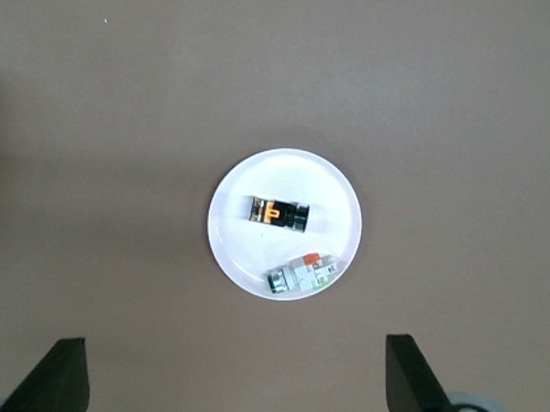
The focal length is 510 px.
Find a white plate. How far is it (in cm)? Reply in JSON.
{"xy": [250, 249], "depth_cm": 62.5}
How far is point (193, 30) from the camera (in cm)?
60.4
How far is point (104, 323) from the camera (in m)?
0.629
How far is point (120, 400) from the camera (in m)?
0.637
